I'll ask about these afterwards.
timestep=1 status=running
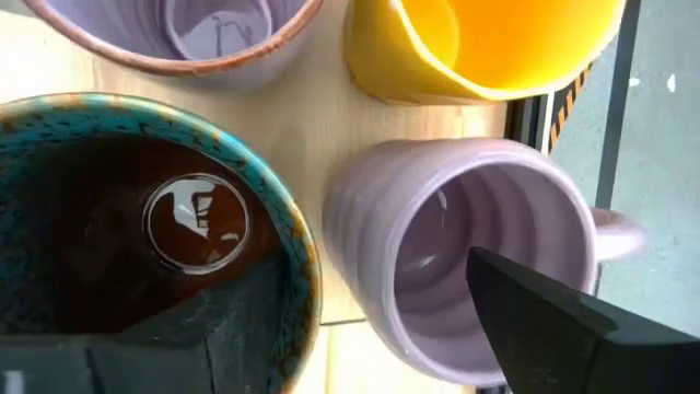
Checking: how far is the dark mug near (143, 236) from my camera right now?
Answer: Measured from the camera, the dark mug near (143, 236) is 18.2 cm away.
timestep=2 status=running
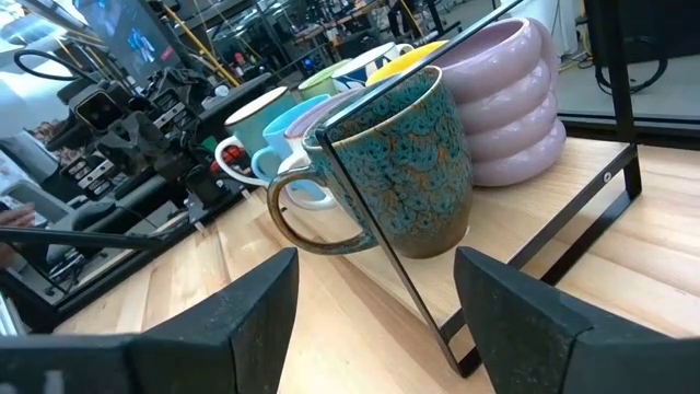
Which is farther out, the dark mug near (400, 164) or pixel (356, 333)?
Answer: In this photo, of the dark mug near (400, 164) and pixel (356, 333), the more distant one is pixel (356, 333).
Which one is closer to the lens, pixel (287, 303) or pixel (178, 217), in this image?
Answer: Checking pixel (287, 303) against pixel (178, 217), the one with less depth is pixel (287, 303).
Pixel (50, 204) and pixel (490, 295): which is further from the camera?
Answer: Out of pixel (50, 204) and pixel (490, 295), the one further from the camera is pixel (50, 204).
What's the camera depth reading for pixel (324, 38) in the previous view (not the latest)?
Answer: The camera sees pixel (324, 38) in the previous view (not the latest) at a depth of 20.5 cm.
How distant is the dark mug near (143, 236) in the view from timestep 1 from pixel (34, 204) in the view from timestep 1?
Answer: Measured point to point, pixel (34, 204) in the view from timestep 1 and the dark mug near (143, 236) in the view from timestep 1 are 7.6 cm apart.
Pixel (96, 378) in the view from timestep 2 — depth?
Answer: The camera depth at pixel (96, 378) in the view from timestep 2 is 3.4 cm.
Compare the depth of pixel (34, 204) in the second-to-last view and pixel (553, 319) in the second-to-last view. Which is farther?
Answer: Of pixel (34, 204) in the second-to-last view and pixel (553, 319) in the second-to-last view, the more distant from the viewpoint is pixel (34, 204) in the second-to-last view.
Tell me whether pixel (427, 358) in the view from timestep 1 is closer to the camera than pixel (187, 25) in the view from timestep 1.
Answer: yep
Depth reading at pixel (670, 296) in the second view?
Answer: The camera is separated from pixel (670, 296) in the second view by 20.9 cm.
